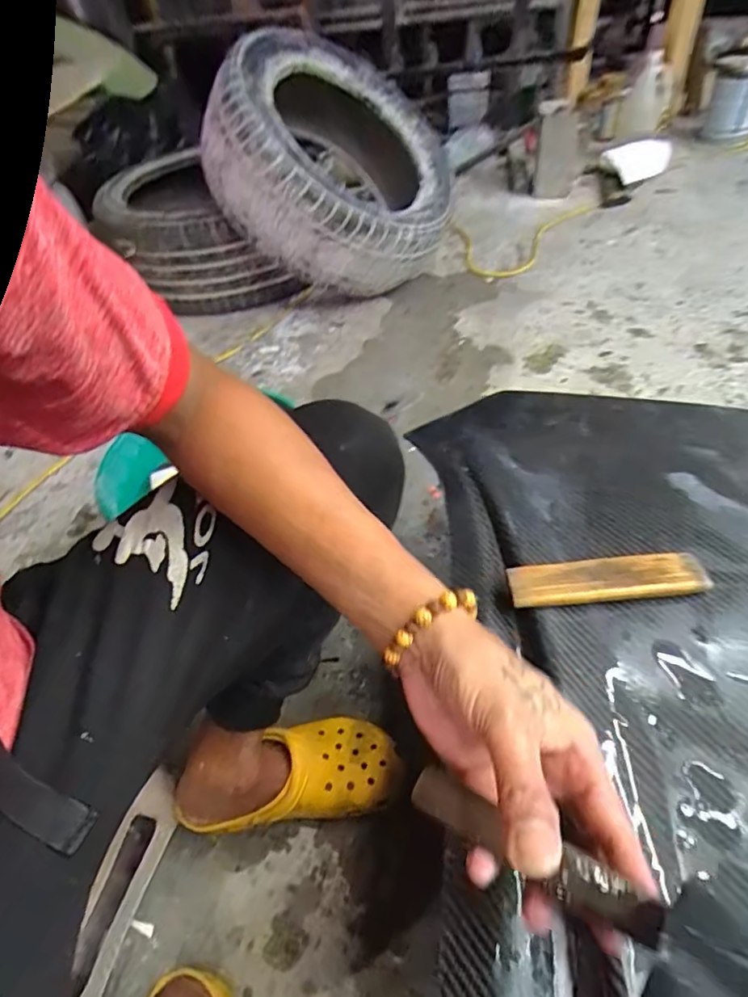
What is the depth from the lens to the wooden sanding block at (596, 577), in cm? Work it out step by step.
Edges: (509, 589), (706, 572)
Real span across the line of sight ≈ 16.0 cm
Span in the image = √((706 - 509)² + (589 - 572)²) = 198 px
Focal length ≈ 550 px
Depth = focal length · real span / span in the image = 550 · 16.0 / 198 = 44.4 cm
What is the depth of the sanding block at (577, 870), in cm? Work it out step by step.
Edges: (418, 775), (661, 937)
Real span across the line of sight ≈ 14.4 cm
Span in the image = √((661 - 418)² + (937 - 775)²) = 292 px
Depth = focal length · real span / span in the image = 550 · 14.4 / 292 = 27.1 cm
